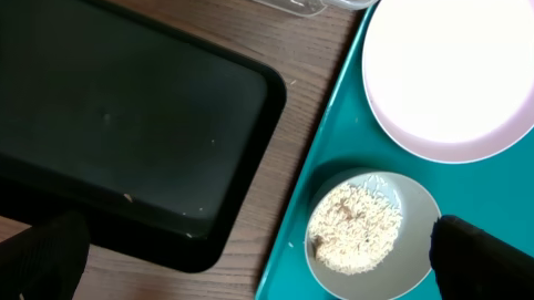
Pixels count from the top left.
Could you work out how far sideways the hand has to go to line up with the teal tray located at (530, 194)?
Just about 10.8 inches to the right.
In image terms, is the white bowl located at (463, 58) left of the end effector? Write 1 for yes and 0 for no.
0
Still short of the teal tray after the jaws advance 16 inches straight ahead? Write 1 for yes and 0 for no.
0
How much approach distance remains between the fingertips and the white bowl located at (463, 58)?
Something like 9.6 inches.
